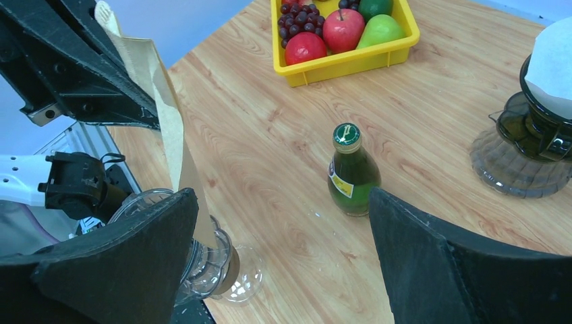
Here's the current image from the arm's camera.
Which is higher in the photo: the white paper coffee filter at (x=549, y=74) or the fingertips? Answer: the white paper coffee filter at (x=549, y=74)
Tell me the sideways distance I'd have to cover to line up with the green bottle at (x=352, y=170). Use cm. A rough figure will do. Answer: right by 8cm
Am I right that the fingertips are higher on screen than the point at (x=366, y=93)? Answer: no
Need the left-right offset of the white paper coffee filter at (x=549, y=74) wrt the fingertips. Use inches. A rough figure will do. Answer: right by 9in
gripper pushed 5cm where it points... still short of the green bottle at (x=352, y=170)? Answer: yes
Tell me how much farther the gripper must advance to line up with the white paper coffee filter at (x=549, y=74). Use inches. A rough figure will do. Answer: 5in
